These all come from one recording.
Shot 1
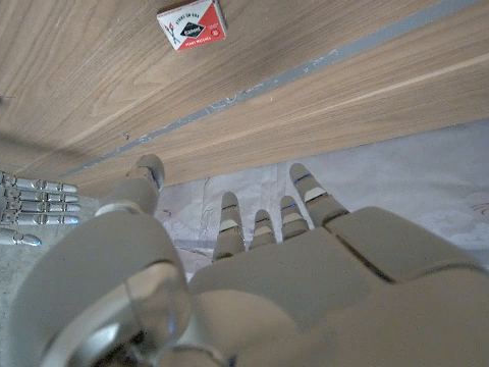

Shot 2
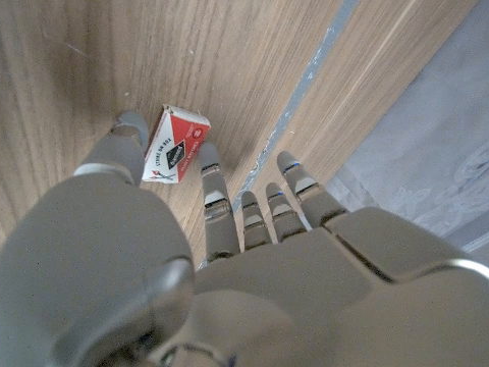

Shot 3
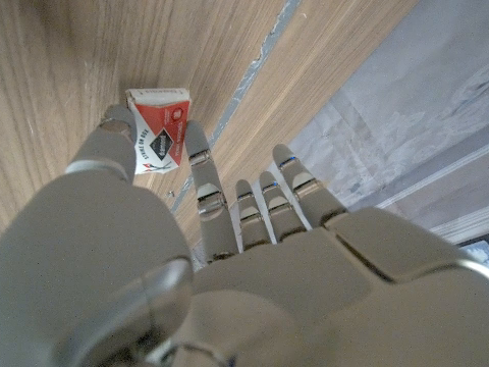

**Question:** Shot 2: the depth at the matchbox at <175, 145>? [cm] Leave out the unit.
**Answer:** 15.6

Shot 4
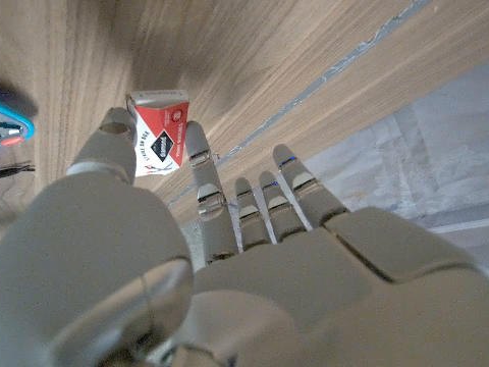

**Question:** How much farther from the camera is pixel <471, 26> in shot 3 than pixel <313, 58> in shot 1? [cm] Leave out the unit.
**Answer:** 5.9

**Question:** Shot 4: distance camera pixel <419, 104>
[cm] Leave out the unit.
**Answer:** 42.9

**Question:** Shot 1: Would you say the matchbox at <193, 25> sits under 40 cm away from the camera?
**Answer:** Yep

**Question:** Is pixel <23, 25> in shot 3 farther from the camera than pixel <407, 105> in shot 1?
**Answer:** Nope

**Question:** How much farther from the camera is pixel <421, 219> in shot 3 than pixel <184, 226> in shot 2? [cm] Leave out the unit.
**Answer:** 12.7

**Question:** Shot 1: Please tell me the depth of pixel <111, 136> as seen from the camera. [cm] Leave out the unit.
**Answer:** 42.3

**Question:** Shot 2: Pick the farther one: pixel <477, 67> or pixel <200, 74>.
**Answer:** pixel <477, 67>

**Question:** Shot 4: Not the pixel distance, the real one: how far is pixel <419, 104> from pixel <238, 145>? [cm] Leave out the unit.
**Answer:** 32.7

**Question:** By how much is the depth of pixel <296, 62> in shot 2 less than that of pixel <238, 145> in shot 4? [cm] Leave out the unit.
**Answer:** 16.6

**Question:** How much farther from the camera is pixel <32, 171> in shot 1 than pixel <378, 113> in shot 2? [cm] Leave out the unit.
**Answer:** 20.2

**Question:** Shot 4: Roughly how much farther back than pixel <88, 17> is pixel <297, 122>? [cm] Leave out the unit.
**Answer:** 23.3

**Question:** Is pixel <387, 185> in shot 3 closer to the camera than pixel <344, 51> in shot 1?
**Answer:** Nope

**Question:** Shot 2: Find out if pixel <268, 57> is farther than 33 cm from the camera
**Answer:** Nope

